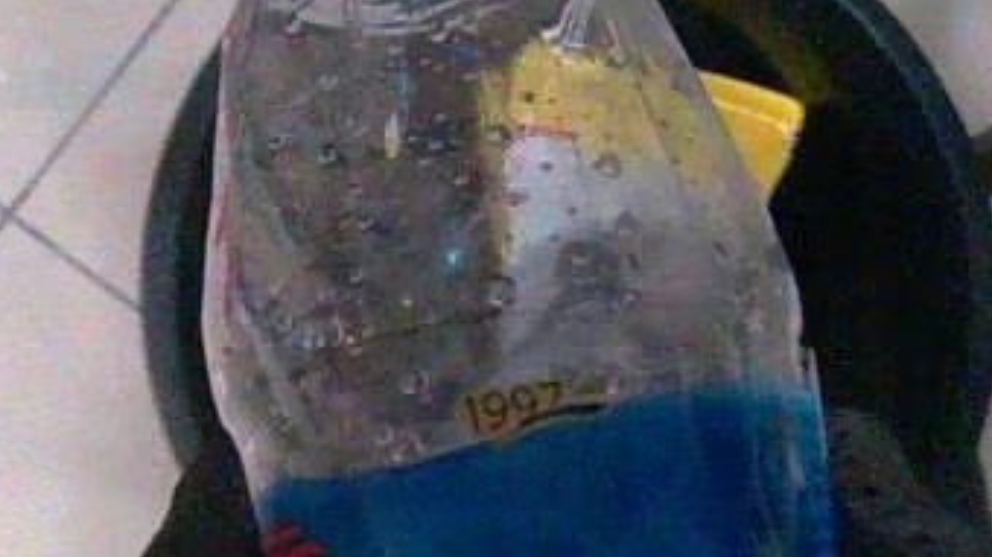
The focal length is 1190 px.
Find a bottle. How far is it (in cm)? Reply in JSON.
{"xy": [512, 380], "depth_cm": 7.2}
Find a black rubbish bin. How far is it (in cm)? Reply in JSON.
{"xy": [882, 205], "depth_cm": 38.7}
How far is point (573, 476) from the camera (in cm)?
6.9
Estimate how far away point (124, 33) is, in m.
0.55
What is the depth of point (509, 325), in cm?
7.4
